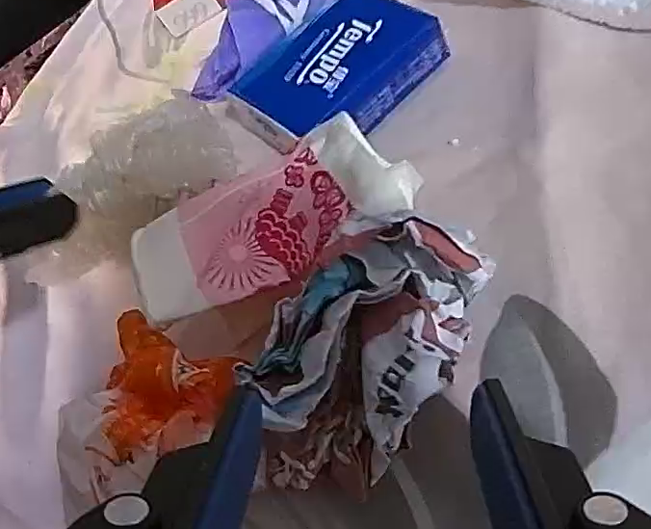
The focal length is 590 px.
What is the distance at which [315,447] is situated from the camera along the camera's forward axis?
14.6 cm

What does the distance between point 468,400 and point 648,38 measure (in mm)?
152

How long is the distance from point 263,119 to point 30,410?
0.153m

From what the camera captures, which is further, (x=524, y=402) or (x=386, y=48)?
(x=386, y=48)

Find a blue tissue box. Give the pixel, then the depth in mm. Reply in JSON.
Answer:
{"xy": [344, 64], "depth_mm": 210}

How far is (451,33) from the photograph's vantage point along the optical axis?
234 mm

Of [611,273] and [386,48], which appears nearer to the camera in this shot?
[611,273]

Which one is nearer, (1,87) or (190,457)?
(190,457)

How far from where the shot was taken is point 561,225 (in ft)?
0.561

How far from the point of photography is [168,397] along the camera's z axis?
0.499 feet

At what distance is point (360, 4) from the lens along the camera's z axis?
225 mm

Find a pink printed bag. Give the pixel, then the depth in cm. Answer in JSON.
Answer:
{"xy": [247, 237], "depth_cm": 17.9}

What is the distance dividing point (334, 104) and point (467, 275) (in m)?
0.091

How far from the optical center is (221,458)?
9.6 centimetres

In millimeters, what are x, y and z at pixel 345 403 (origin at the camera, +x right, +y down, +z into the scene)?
(5, 34, 145)

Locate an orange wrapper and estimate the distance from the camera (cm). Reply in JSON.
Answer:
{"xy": [161, 382], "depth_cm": 15.3}

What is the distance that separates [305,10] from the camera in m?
0.266

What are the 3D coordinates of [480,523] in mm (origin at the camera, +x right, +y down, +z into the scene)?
(39, 67, 140)

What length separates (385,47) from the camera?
0.209 meters

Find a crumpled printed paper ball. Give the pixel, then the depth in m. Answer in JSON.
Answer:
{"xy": [363, 353], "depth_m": 0.141}

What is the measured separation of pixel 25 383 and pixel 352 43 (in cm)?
19.6
